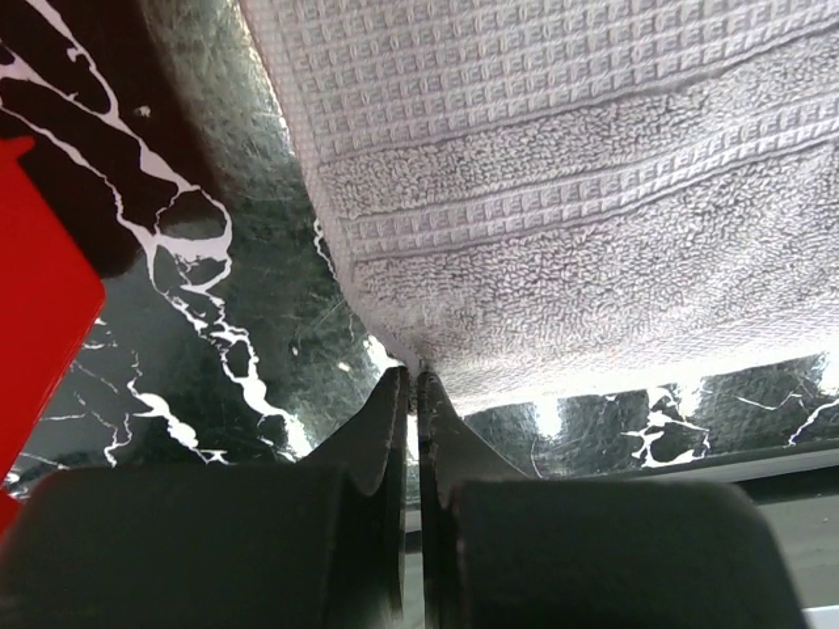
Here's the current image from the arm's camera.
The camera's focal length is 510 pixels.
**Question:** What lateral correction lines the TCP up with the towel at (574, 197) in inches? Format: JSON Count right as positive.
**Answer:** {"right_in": 1.5}

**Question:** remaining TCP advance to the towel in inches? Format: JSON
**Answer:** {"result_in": 0.8}

